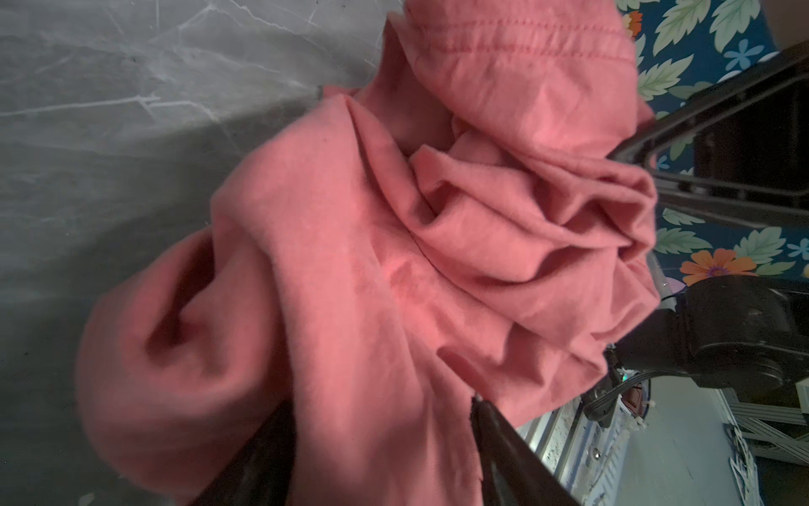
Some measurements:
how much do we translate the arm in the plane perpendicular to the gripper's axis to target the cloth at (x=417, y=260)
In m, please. 0.013 meters to the right / 0.031 meters up
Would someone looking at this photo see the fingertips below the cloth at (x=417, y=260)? yes
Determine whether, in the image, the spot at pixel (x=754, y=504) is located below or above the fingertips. below
